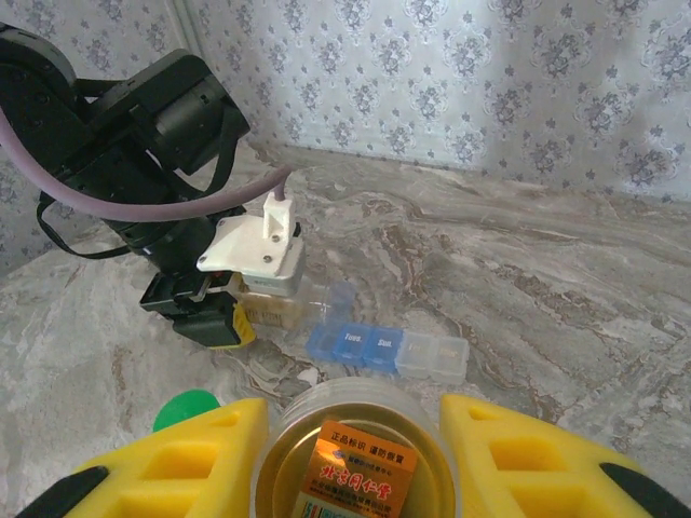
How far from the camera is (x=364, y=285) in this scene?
1.562 feet

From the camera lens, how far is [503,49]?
20.94 inches

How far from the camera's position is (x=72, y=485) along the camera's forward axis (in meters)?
0.060

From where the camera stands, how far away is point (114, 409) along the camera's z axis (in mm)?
390

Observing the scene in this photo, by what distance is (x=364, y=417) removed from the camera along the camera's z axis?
0.080 m

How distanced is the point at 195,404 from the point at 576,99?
21.28 inches

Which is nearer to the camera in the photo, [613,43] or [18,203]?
[613,43]

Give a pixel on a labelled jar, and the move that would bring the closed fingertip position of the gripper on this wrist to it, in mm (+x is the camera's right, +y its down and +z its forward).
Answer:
(364,475), offset (2, 4, -18)

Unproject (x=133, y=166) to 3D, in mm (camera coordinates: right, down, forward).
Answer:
(-145, -63, 285)

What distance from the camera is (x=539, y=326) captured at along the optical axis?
0.391m

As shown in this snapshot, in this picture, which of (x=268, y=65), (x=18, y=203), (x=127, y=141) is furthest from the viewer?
(x=268, y=65)

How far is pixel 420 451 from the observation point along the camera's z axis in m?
0.078

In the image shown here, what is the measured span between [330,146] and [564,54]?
414mm

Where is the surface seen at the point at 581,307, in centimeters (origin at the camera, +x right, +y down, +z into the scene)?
(22.4, 4.5, 40.1)

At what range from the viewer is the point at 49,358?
459 millimetres

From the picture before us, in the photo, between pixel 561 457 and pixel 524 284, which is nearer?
pixel 561 457

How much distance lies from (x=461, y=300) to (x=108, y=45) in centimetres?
71.8

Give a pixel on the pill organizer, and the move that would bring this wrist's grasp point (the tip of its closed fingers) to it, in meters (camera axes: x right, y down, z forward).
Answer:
(383, 351), offset (0.031, 0.045, 0.275)

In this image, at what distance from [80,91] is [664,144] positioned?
58.9 centimetres
